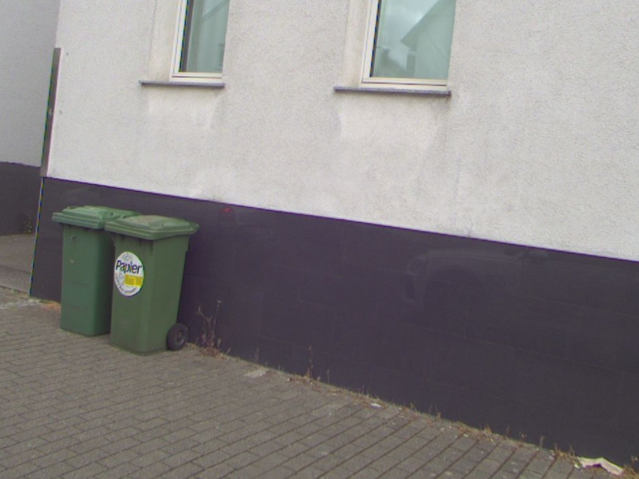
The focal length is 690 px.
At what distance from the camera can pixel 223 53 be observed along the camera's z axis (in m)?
5.63

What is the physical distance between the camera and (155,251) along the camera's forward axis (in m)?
4.83

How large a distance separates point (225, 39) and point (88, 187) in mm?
1697

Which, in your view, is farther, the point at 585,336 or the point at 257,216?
the point at 257,216

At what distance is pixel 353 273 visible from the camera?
464 centimetres

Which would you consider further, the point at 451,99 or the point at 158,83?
the point at 158,83

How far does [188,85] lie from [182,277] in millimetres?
1529

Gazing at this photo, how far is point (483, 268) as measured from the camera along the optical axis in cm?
418

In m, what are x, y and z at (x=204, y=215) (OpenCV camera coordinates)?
(-0.88, -0.17, 5.31)

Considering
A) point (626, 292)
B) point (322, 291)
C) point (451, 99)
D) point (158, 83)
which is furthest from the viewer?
point (158, 83)

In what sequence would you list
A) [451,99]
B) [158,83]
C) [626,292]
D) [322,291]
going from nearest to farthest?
[626,292] < [451,99] < [322,291] < [158,83]

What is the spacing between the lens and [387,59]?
490cm

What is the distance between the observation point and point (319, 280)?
4.76 meters

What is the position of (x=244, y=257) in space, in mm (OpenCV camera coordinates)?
(-549, 121, 5090)

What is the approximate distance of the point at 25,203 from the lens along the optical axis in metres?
9.43

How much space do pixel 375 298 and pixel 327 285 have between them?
0.37 metres

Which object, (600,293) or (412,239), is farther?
(412,239)

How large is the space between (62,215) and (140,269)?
5.27ft

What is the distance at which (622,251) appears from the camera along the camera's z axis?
12.6 feet

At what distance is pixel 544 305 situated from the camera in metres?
4.01

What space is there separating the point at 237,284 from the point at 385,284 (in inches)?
47.1

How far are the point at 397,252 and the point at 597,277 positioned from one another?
3.98ft

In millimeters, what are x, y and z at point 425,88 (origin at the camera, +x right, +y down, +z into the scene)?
(724, -994, 4672)
